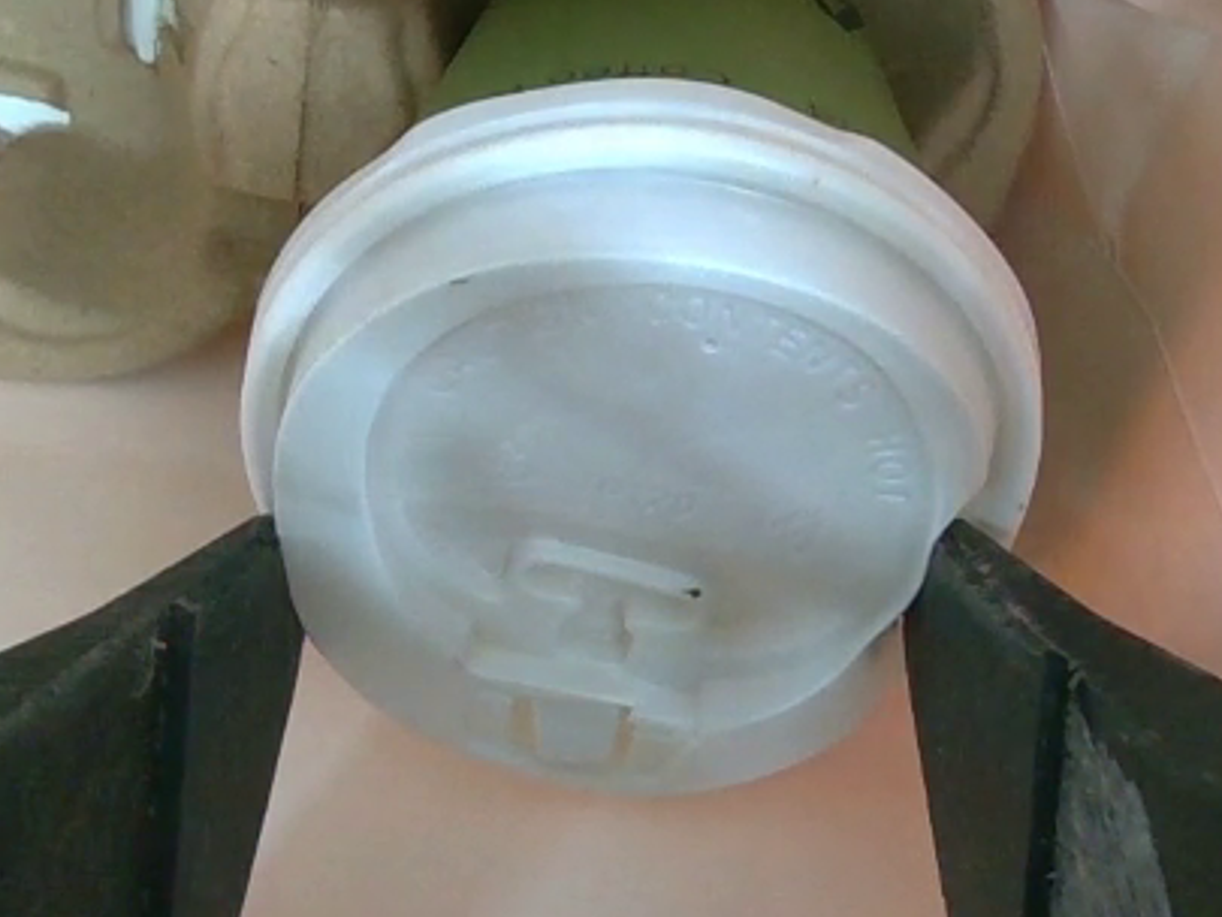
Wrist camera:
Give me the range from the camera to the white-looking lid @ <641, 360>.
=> 12.1 cm
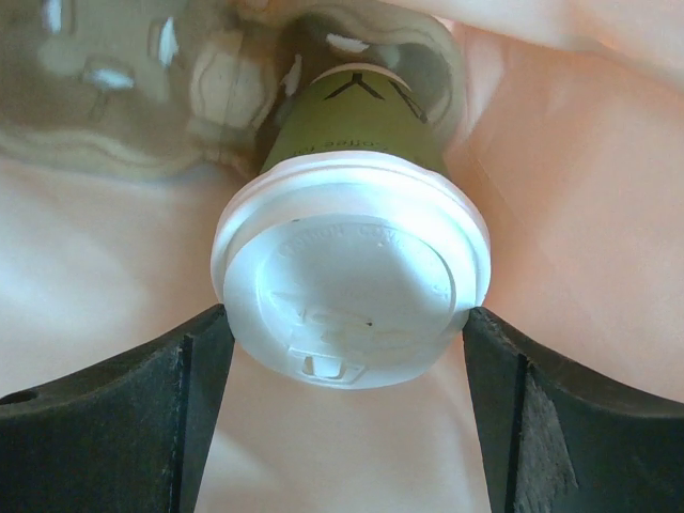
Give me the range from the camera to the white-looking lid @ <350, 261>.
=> 12.5 cm
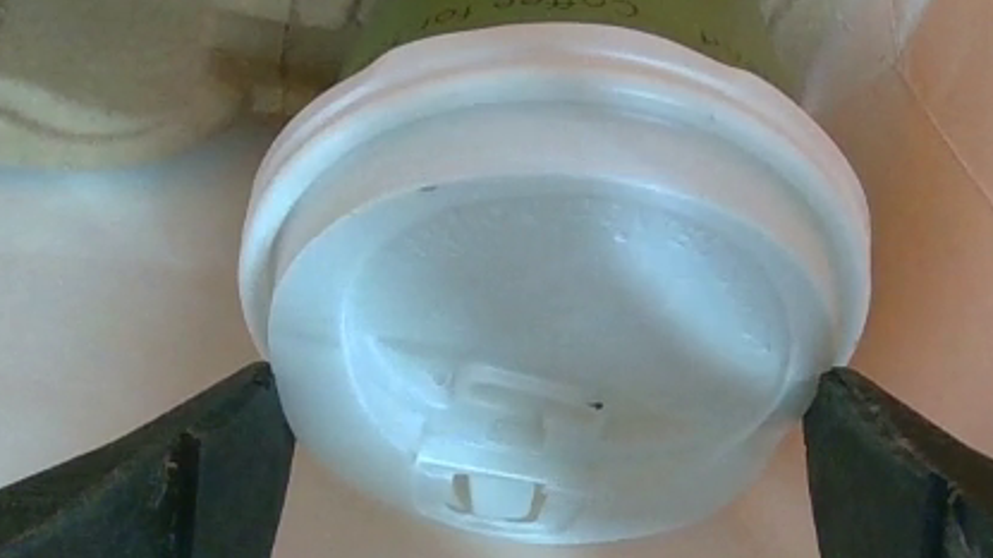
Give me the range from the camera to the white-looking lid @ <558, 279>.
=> 12.2 cm
